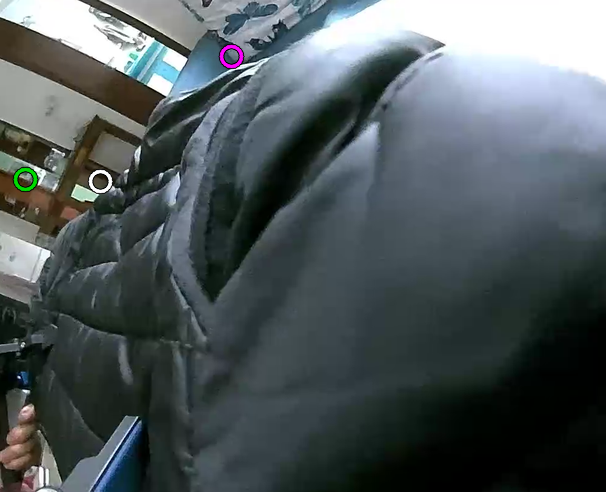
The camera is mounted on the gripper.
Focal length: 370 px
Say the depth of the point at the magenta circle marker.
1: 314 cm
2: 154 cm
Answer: 2
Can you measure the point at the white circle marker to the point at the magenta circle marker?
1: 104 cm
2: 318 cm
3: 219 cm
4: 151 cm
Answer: 3
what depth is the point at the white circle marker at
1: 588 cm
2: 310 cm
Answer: 2
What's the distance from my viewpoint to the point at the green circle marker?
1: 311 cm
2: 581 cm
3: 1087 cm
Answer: 1
